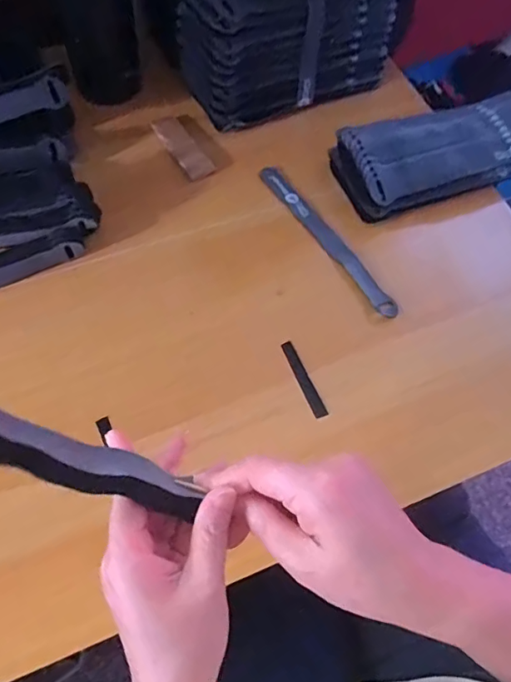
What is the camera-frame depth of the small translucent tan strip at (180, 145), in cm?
52.0
